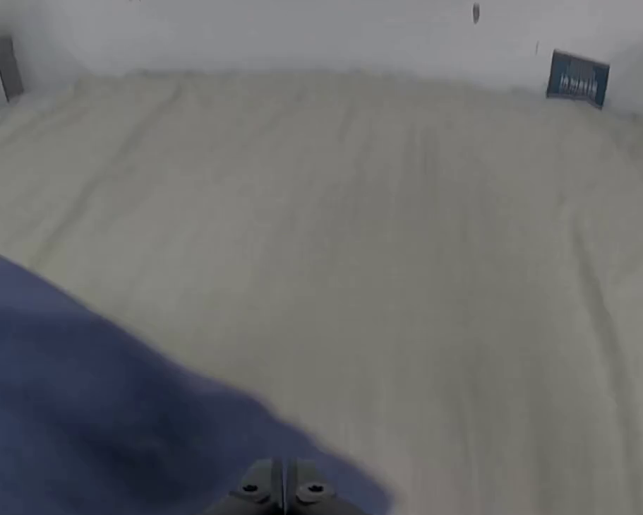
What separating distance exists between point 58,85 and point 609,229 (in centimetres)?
164.7

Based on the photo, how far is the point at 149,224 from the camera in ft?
1.191

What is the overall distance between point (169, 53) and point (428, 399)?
4.062ft

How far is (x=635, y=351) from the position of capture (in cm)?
24.5

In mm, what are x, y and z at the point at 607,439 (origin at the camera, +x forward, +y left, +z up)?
(196, -184, -110)

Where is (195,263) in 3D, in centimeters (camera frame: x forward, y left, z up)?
(32.0, 10.3, -0.4)

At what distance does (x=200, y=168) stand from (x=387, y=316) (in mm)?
296

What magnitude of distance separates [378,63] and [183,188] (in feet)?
2.640

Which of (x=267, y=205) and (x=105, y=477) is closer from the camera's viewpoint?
(x=105, y=477)

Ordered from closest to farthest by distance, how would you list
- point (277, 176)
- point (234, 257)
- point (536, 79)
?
point (234, 257), point (277, 176), point (536, 79)

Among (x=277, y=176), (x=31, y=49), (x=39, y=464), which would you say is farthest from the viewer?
(x=31, y=49)

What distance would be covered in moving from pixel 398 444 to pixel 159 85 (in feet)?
3.061

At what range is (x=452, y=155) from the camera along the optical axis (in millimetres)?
485

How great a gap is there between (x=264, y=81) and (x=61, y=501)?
843 millimetres

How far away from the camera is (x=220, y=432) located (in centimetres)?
19.8

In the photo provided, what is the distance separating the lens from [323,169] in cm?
44.8

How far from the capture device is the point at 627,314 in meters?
0.273

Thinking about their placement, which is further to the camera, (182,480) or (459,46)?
(459,46)

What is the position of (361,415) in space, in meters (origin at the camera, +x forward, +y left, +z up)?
(0.219, -0.024, -0.091)

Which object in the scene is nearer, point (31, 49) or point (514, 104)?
point (514, 104)

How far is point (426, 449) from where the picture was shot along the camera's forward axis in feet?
0.662

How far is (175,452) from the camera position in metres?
0.186

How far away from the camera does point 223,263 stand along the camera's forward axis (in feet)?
1.050
